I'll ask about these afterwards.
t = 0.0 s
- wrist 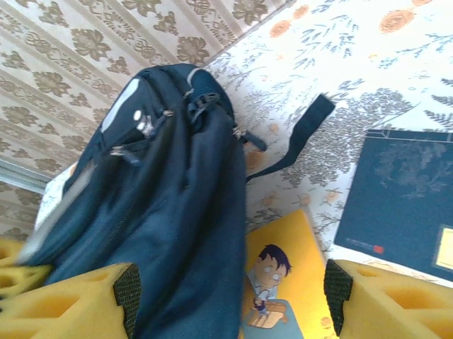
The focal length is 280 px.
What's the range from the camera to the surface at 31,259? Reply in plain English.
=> I'd say 182 mm.
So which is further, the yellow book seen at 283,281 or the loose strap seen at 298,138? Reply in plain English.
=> The loose strap, by depth.
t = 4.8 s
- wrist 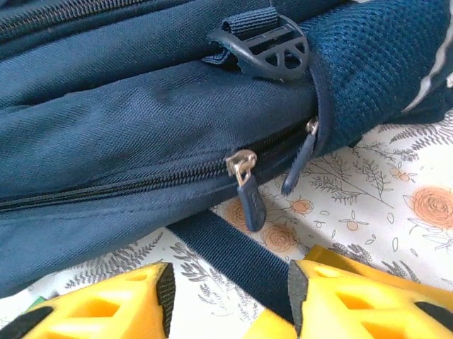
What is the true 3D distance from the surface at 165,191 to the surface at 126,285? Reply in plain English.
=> The distance is about 73 mm.
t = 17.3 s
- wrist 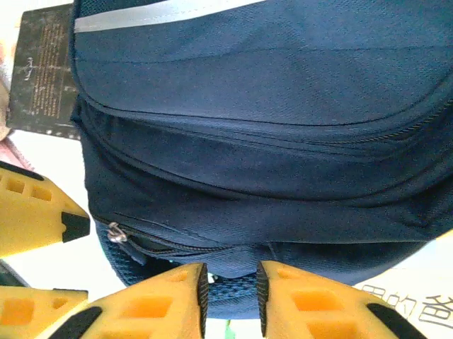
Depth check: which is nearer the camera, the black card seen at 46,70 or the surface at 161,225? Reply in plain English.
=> Going with the surface at 161,225.
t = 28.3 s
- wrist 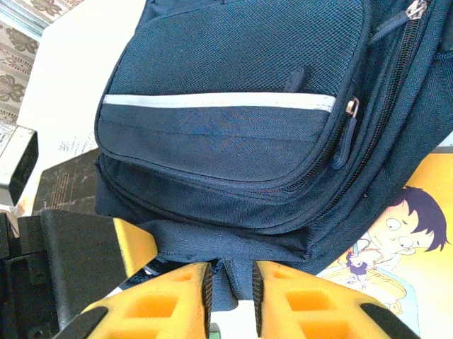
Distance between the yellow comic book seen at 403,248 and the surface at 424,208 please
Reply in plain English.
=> approx 29 mm
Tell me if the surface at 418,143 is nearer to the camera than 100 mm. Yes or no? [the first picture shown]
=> no
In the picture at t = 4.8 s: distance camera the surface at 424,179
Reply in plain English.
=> 259 mm, roughly.
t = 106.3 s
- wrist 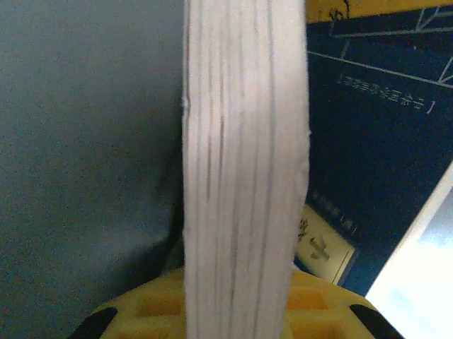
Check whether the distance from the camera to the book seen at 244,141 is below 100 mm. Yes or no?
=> yes
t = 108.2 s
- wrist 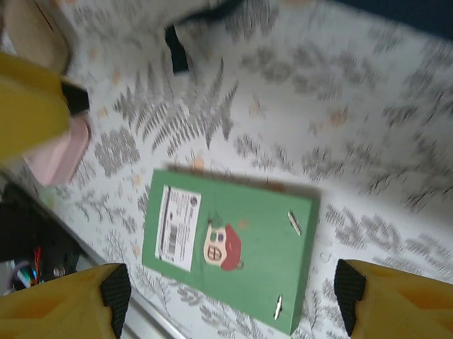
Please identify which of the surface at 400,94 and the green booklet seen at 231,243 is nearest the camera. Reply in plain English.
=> Pretty sure it's the surface at 400,94.
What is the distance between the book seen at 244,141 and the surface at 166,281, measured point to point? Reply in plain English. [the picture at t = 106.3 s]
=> About 49 mm apart.
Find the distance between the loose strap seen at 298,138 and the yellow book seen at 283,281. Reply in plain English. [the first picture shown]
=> Approximately 173 mm.
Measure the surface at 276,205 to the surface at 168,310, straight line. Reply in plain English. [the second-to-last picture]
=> Somewhere around 43 mm.
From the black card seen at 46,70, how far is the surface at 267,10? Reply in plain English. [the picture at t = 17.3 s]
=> It's about 293 mm.
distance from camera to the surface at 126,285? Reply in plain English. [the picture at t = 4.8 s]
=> I'd say 73 mm.
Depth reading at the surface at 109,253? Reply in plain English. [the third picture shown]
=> Somewhere near 167 mm.
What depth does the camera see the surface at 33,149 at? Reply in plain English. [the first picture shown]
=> Maybe 748 mm.
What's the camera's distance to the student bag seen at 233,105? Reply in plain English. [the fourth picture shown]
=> Roughly 183 mm from the viewpoint.
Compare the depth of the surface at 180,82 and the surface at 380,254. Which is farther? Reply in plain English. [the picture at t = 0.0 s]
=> The surface at 180,82 is more distant.
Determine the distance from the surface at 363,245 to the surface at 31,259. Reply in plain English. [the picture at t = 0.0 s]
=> Roughly 262 mm.
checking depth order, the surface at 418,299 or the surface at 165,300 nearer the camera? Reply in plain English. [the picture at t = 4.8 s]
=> The surface at 418,299 is nearer.
